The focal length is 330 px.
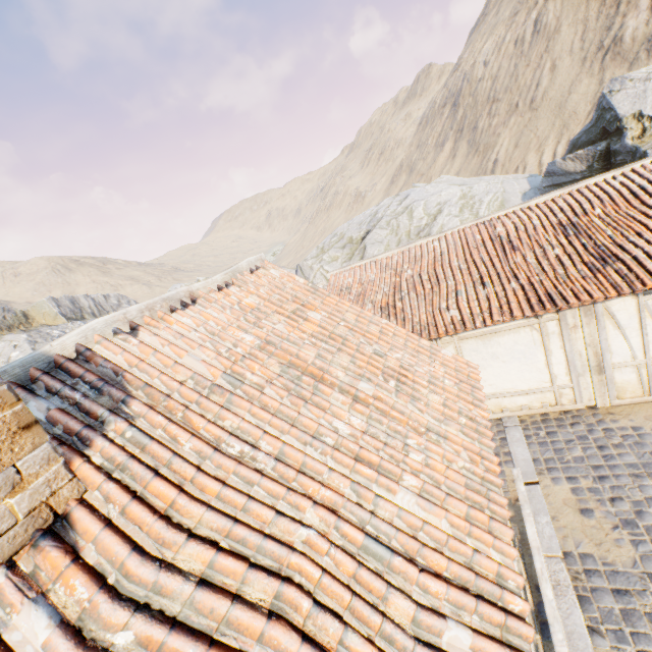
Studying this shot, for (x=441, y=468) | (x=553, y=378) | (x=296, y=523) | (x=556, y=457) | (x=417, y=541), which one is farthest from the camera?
(x=553, y=378)

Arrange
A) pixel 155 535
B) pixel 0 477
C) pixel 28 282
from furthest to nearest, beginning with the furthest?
pixel 28 282 > pixel 155 535 > pixel 0 477

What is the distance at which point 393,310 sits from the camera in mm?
8484

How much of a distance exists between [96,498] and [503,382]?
27.5ft

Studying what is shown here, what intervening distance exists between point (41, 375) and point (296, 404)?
2.12 m

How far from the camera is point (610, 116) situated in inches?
596

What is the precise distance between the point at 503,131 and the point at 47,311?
5740 cm

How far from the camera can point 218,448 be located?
2633 mm

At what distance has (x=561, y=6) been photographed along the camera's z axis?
121 ft

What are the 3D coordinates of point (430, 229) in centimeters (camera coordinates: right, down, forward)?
(576, -531, 1798)

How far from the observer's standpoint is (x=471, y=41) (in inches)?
2525

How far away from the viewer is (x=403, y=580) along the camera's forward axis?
7.61 ft

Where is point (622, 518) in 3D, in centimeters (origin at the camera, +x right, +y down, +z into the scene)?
(488, 316, 536)

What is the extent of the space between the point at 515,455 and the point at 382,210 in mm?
19157

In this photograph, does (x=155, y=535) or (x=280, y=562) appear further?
(x=280, y=562)

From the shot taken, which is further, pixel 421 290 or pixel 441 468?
pixel 421 290

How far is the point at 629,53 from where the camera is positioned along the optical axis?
91.2ft

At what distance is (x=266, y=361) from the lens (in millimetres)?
3719

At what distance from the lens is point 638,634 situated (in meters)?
4.14

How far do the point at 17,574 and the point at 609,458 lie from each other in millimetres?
8599

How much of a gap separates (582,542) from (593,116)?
21.3 meters

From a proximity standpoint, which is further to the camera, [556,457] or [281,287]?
[556,457]

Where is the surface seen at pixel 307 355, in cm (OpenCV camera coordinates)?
(-23, 36, 406)
